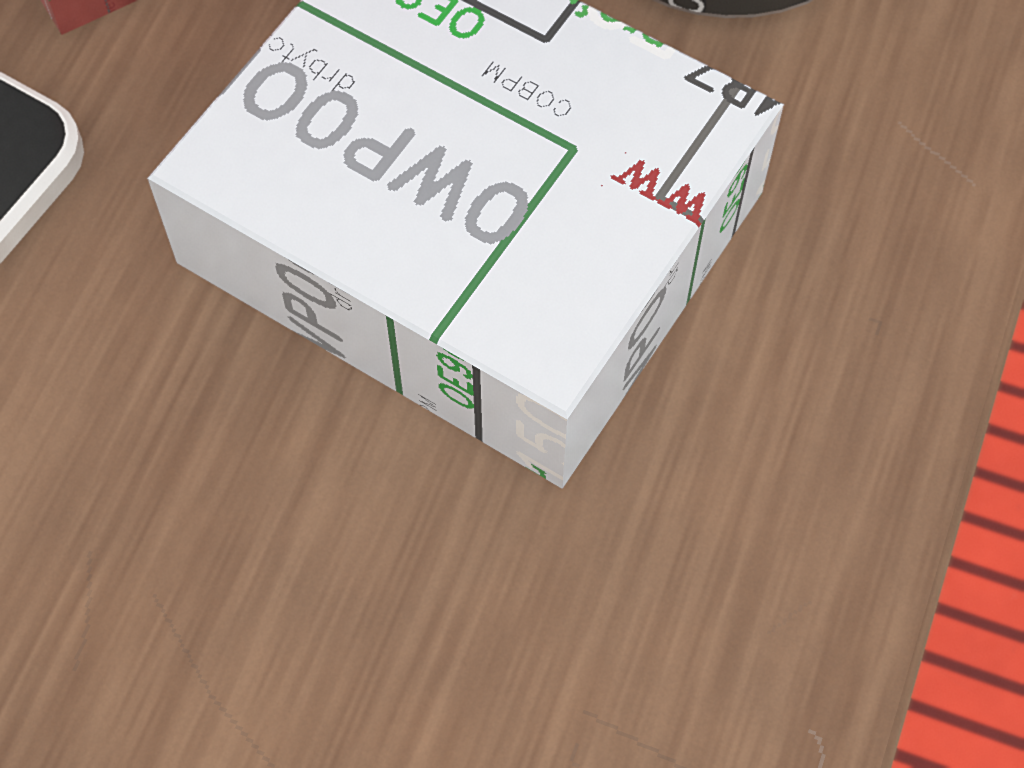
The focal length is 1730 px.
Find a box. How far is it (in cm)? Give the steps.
Position in the image: (472, 202)
Edge pixels: (256, 52), (686, 304)
Apparent size = √((686 − 256)² + (304 − 52)²) = 498 px
Actual size ≈ 9.1 cm
Depth = focal length × actual size / apparent size = 1730 × 9.1 / 498 = 31.6 cm
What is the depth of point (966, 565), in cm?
104.6
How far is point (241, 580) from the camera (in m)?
0.30
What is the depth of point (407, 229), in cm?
29.8
